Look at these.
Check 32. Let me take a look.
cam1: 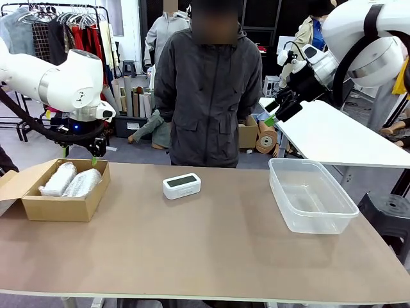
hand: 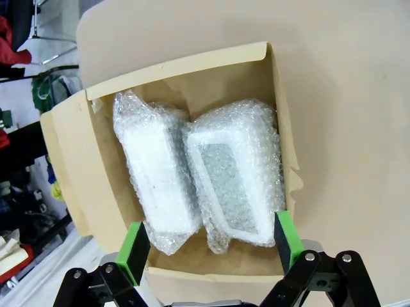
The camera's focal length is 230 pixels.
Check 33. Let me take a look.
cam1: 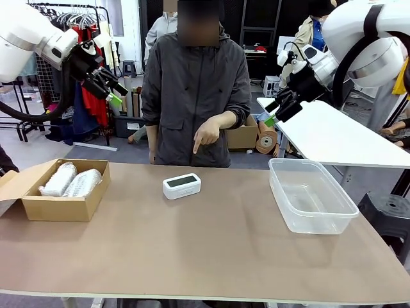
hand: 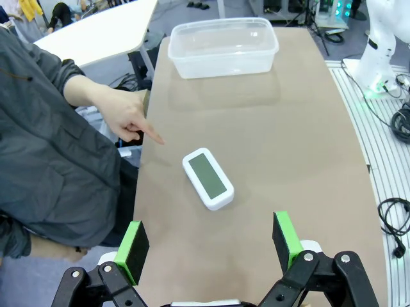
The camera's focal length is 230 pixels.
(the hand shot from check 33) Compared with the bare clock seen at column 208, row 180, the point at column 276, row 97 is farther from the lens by 14.1 centimeters.
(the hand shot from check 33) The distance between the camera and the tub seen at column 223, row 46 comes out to 77.0 centimeters.
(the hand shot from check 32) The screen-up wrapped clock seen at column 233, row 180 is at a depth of 20.8 centimeters.
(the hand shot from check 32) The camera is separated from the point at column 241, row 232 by 23.1 centimeters.
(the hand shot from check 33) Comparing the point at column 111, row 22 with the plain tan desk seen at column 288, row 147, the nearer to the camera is the plain tan desk seen at column 288, row 147.
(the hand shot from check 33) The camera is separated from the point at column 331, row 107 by 60.3 centimeters.
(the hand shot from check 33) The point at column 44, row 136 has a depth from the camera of 43.0 centimeters.
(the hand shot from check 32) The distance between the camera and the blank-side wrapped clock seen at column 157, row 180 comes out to 23.1 centimeters.
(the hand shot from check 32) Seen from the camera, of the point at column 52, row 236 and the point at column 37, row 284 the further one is the point at column 52, row 236.
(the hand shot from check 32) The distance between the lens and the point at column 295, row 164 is 18.7 centimeters.
